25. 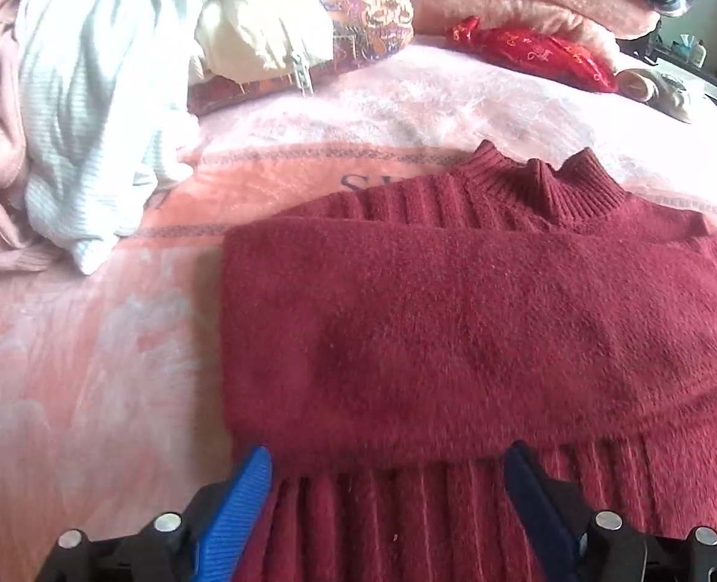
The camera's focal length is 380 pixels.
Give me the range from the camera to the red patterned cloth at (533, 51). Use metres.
~0.480 m.
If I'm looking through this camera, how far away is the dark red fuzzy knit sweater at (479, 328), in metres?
~0.193 m.
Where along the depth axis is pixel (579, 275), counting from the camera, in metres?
~0.208 m.
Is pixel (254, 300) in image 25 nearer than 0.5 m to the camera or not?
Yes.
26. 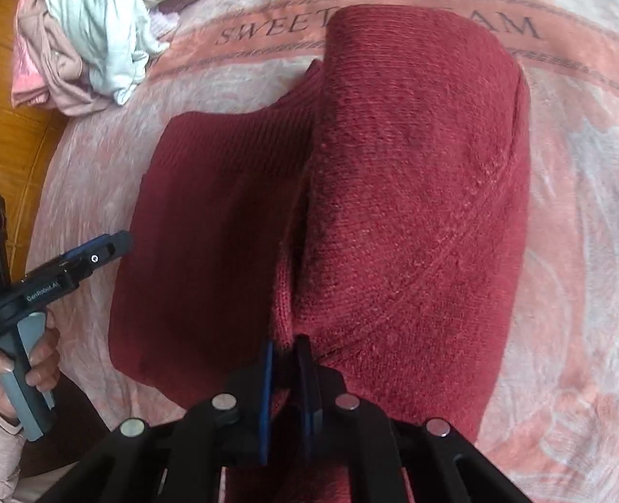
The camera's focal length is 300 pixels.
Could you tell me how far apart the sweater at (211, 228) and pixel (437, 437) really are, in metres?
~0.222 m.
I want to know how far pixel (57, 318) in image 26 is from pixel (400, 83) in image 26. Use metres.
~0.629 m.
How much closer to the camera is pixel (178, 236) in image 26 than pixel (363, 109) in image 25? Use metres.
0.148 m.
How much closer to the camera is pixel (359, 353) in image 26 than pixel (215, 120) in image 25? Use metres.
0.302 m.
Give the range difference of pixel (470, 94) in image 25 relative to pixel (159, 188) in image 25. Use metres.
~0.092 m.
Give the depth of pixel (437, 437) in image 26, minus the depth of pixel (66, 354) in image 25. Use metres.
-0.176 m.
